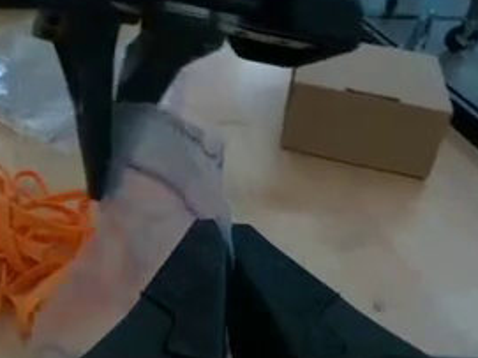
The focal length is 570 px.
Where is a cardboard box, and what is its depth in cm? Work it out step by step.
Position in the image: (371, 99)
Opposite edges: (289, 89), (448, 121)
Apparent span = √((448 − 289)² + (121 − 89)²) = 162 px
Physical span ≈ 10.3 cm
Depth = focal length × physical span / apparent span = 570 × 10.3 / 162 = 36.2 cm
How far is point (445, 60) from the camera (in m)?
2.546
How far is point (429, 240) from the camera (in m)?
0.338
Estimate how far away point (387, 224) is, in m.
0.347
